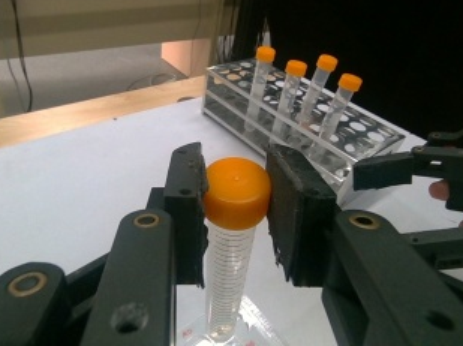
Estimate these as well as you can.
Let me know the depth of the orange cap at [237, 195].
Options: 0.09 m | 0.05 m
0.09 m
Is the orange cap at [237, 195] small enough across to fit a 0.03 m opening?
Options: No | Yes
Yes
